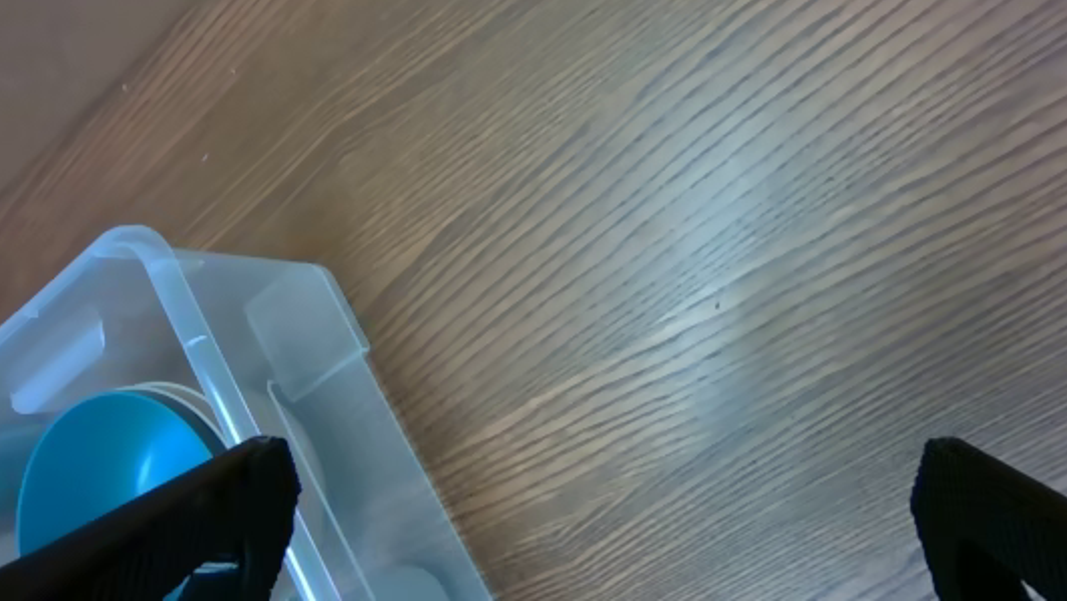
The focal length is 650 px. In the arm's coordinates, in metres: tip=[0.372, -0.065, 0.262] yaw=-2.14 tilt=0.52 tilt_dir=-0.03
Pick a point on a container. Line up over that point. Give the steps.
Container: pixel (366, 533)
Where the gripper would land: (737, 307)
Offset right in the image: about -0.234 m
Offset up in the image: about -0.154 m
Image right, in the arm's axes = (cos(yaw), sin(yaw)) = (cos(-2.14), sin(-2.14)) = (-0.539, -0.842)
Image up, in the arm's axes = (-sin(yaw), cos(yaw)) = (0.842, -0.539)
Move = offset right * image right + offset up * image up = -0.234 * (-0.539, -0.842) + (-0.154) * (0.842, -0.539) = (-0.004, 0.280) m
Goal = tip + move = (0.372, -0.065) + (-0.004, 0.280) = (0.368, 0.215) m
Distance to move = sqrt((-0.004)^2 + 0.280^2) = 0.280 m
Lined up to begin with (within 0.02 m)? 0.280 >= 0.02, so no
